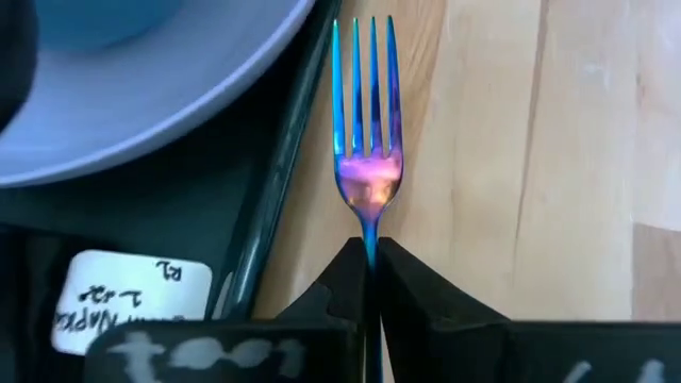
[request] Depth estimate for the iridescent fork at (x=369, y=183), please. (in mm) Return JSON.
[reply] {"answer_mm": 106}
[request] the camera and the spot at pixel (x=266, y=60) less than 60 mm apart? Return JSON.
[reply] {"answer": false}
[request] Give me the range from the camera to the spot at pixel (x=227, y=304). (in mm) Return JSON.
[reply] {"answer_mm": 114}
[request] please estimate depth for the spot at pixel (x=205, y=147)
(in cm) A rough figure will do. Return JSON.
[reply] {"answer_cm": 15}
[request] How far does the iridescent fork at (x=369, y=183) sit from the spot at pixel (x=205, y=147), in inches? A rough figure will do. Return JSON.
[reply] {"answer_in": 3}
